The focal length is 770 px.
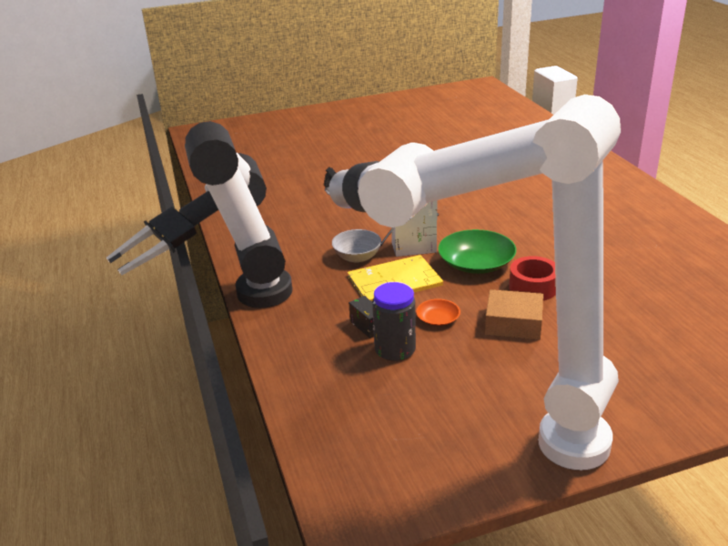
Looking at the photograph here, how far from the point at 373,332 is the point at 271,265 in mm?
257

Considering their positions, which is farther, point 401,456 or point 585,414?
point 401,456

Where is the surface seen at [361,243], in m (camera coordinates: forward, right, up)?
(1.804, -0.005, 0.070)

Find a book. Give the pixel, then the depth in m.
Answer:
[396, 271], 1.697 m

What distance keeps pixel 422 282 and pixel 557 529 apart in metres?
0.885

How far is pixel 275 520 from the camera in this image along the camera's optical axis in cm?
214.2

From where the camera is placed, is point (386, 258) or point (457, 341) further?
point (386, 258)

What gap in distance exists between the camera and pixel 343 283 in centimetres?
168.5

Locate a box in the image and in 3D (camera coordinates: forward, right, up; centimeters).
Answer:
(362, 315), at (150.3, -0.3, -8.3)

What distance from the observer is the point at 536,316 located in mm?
1470

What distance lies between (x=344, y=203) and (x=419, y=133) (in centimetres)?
128.0

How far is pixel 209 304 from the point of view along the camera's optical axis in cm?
292.4

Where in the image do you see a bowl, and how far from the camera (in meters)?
(477,250), 1.768 meters

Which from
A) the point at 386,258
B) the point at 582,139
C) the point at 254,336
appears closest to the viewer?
the point at 582,139

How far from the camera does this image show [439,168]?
1.007m

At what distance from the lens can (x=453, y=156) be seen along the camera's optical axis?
39.57 inches

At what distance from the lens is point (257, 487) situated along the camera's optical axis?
224.6 cm

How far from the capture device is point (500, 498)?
116.1 centimetres

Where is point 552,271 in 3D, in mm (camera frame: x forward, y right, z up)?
(1614, 397, 3)

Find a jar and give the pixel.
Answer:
(394, 321)

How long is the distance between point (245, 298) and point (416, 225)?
419 millimetres
